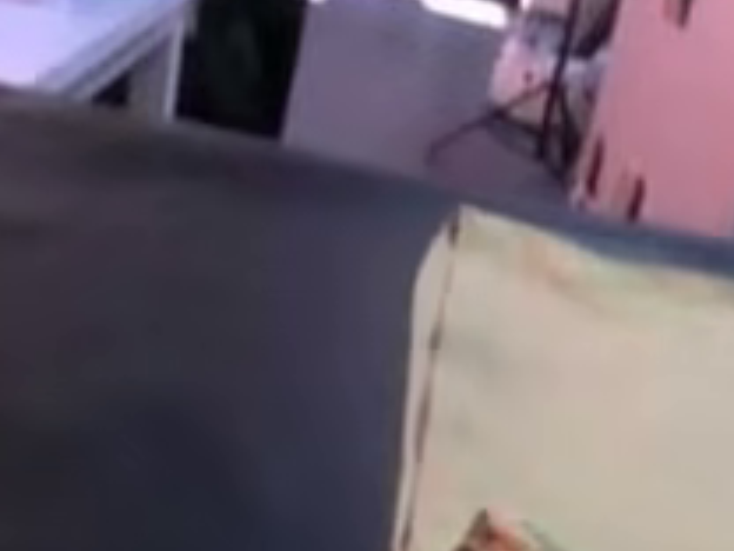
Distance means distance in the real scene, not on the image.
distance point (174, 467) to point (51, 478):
1.5 in
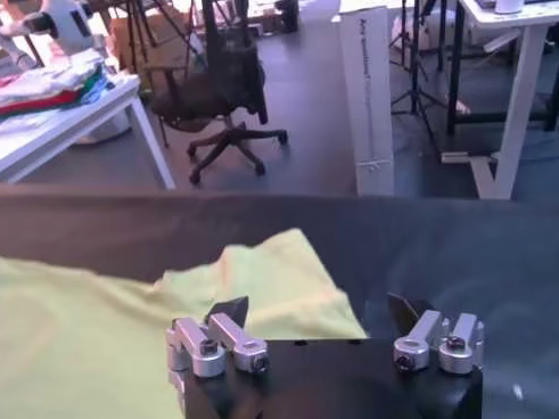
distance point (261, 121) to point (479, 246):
69.0 in
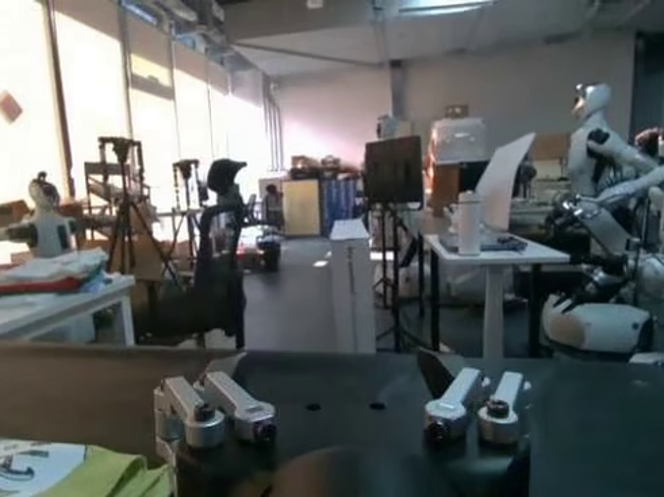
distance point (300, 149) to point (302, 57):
61.0 in
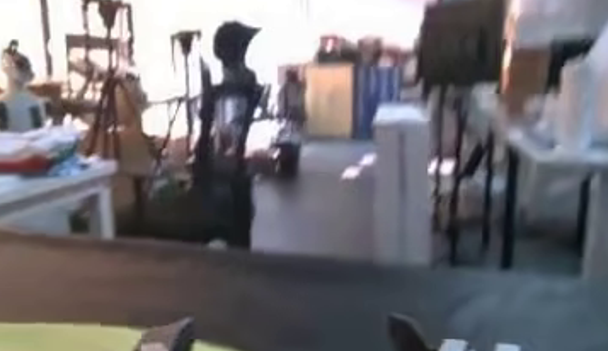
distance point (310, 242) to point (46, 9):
118.7 in
